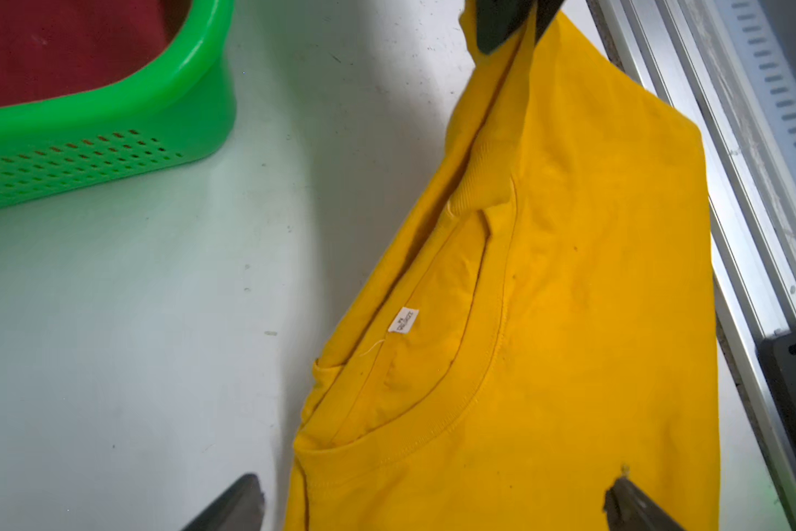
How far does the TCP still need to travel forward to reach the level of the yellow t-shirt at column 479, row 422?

Looks like 3.8 in.

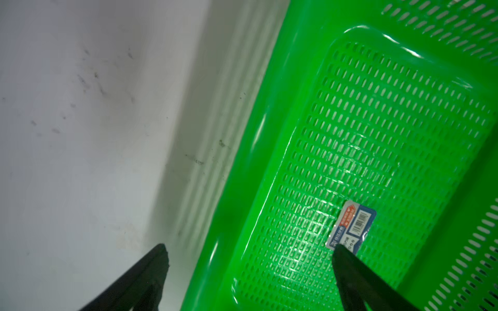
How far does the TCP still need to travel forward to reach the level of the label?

Looks like 3.0 in.

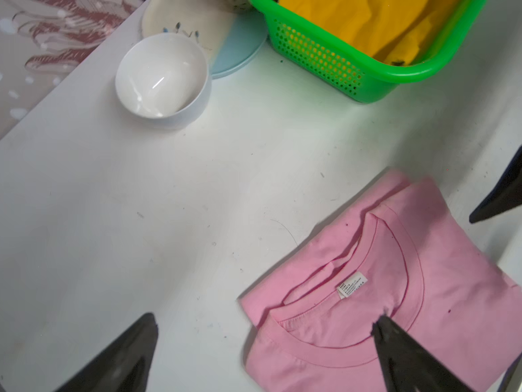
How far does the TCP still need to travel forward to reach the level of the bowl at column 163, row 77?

Looks like 11.3 in.

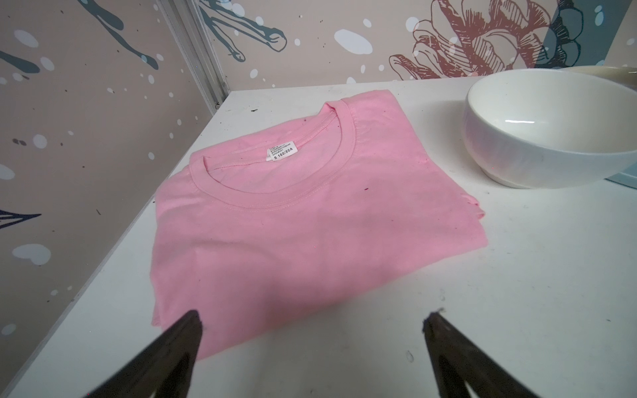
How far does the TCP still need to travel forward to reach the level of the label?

Looks like 7.5 in.

